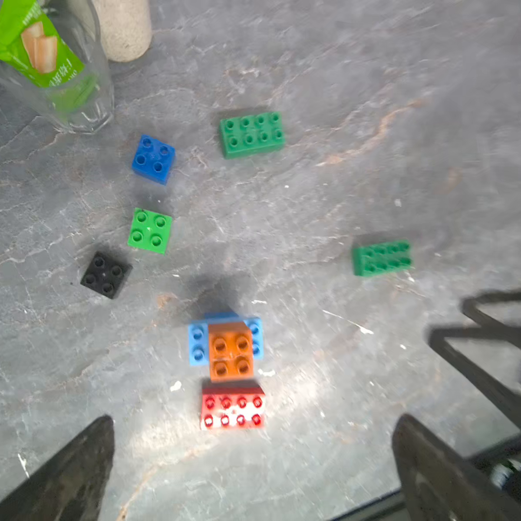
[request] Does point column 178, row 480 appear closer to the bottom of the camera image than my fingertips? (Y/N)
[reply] Y
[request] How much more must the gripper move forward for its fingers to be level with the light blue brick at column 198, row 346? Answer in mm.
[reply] 127 mm
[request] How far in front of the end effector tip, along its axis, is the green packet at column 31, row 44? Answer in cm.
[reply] 19.4 cm
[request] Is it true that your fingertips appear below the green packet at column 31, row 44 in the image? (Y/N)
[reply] Y
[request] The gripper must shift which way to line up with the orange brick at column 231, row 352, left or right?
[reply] left
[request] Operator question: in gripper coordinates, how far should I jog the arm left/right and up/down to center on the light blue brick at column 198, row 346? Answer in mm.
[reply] left by 44 mm, then down by 81 mm
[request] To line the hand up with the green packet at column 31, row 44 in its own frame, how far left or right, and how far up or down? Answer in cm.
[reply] left by 15.9 cm, then up by 12.6 cm
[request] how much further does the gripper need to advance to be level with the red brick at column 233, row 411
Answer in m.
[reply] 0.135 m
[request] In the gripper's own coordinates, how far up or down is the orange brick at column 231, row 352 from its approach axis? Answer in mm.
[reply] down by 62 mm
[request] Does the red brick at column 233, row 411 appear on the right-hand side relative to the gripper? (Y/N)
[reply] N
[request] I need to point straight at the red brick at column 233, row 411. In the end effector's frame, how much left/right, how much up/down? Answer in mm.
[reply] left by 17 mm, then down by 166 mm
